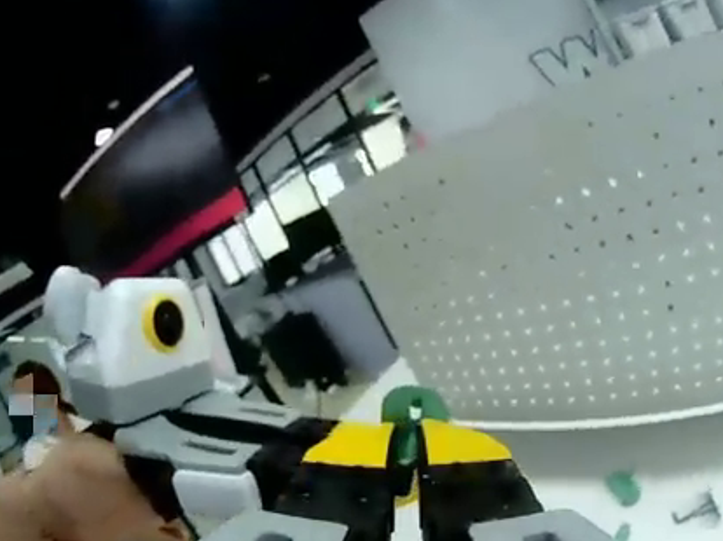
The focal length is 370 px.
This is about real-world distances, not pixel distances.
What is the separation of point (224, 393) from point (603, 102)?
1.097 feet

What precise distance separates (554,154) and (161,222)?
732 millimetres

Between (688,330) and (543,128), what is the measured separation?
238mm

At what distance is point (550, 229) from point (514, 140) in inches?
3.42

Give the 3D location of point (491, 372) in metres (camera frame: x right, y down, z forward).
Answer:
(0.154, 0.126, 0.417)

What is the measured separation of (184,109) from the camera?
0.64m

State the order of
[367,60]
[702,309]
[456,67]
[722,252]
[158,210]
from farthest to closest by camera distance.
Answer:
[367,60], [456,67], [158,210], [702,309], [722,252]

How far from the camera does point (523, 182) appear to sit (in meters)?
0.30

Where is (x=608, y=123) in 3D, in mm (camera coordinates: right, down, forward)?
(192, -116, 226)

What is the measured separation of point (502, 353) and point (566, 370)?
78 millimetres

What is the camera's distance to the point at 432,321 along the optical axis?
439mm

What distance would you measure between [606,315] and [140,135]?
87.2 cm

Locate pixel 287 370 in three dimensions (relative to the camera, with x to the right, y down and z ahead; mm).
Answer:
(-590, 783, 2789)

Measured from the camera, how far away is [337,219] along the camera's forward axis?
46.1 cm

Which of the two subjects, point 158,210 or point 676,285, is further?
point 158,210

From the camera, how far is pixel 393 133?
3634mm

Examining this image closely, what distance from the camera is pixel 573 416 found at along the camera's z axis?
36.7 cm

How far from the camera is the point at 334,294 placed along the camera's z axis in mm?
2513

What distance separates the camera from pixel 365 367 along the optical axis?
103.88 inches

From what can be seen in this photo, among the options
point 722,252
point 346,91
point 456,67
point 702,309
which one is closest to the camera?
point 722,252

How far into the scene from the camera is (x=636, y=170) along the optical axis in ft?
0.75

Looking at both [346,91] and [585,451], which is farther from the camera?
[346,91]

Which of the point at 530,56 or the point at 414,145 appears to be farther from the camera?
the point at 414,145
